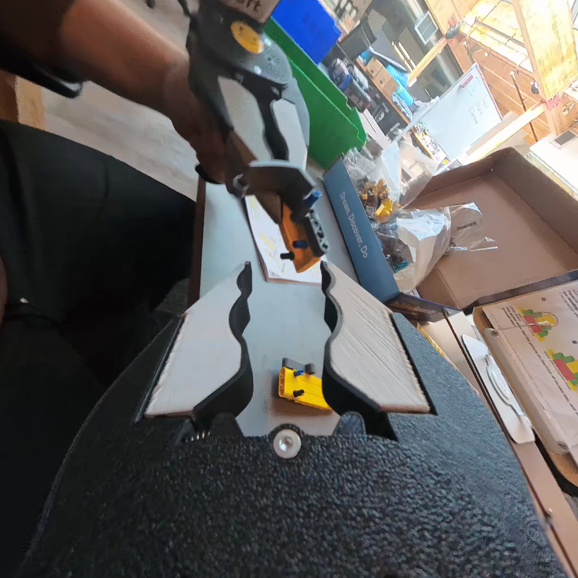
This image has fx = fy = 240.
**Question:** Could you estimate how far the bench near 281,328 is from the camera?
[A] 2.5 inches
[B] 18.9 inches
[C] 4.9 inches
[D] 9.6 inches
**Answer:** D

**Question:** What distance separates the point at 278,222 from the camera?
[A] 3.1 inches
[B] 14.0 inches
[C] 1.4 inches
[D] 6.6 inches
**Answer:** D

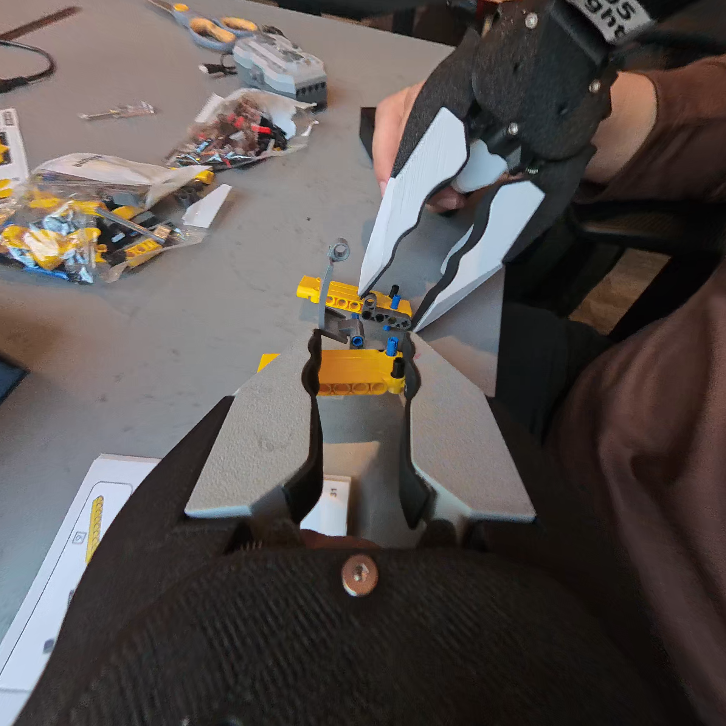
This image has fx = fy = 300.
**Question:** Could you estimate how far the grey table near 157,353 is from the camera?
[A] 3.0 inches
[B] 7.1 inches
[C] 4.6 inches
[D] 1.9 inches
**Answer:** B

**Question:** What distance separates the dark grey connector near 343,326 from the camera?
[A] 6.4 inches
[B] 3.9 inches
**Answer:** A

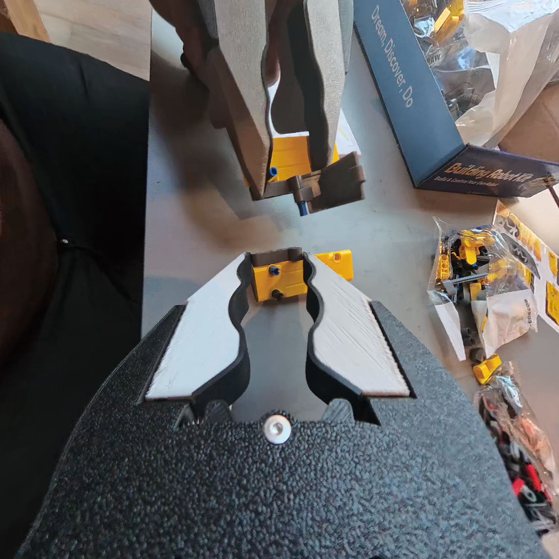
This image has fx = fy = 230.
**Question:** Could you estimate how far the dark beam near 277,255 is from the camera?
[A] 11.0 inches
[B] 5.9 inches
[C] 38.2 inches
[D] 20.5 inches
**Answer:** B

**Question:** What distance separates the blue box near 423,100 from the camera?
[A] 4.7 inches
[B] 9.4 inches
**Answer:** B

